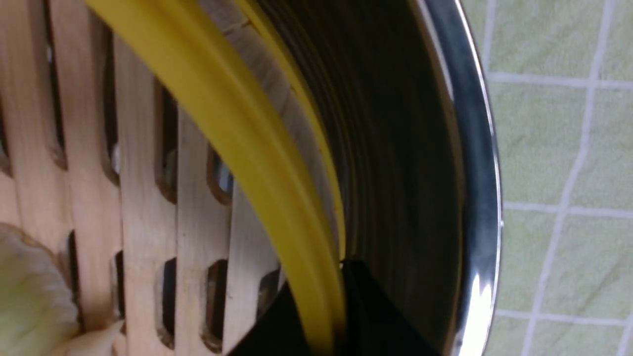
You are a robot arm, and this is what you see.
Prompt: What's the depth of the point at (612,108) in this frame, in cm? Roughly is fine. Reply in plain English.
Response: From the viewpoint of this photo, the point at (612,108) is 15 cm away.

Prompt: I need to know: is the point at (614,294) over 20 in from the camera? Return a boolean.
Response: False

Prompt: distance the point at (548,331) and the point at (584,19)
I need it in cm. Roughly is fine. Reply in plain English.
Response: The distance of the point at (548,331) from the point at (584,19) is about 12 cm.

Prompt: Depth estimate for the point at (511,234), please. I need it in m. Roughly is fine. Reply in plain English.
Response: The point at (511,234) has a depth from the camera of 0.17 m.

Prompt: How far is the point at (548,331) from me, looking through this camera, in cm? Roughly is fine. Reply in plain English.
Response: The depth of the point at (548,331) is 18 cm.

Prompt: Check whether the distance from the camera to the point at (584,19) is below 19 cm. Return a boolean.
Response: True

